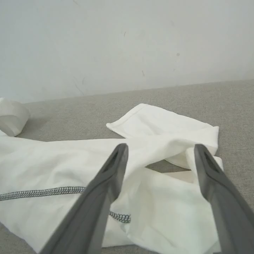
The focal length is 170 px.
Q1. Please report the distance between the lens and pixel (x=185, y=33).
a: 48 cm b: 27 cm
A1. a

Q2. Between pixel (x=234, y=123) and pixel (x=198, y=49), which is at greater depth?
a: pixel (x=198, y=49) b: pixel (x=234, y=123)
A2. a

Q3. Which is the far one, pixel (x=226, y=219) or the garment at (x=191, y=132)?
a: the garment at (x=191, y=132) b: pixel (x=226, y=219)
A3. a

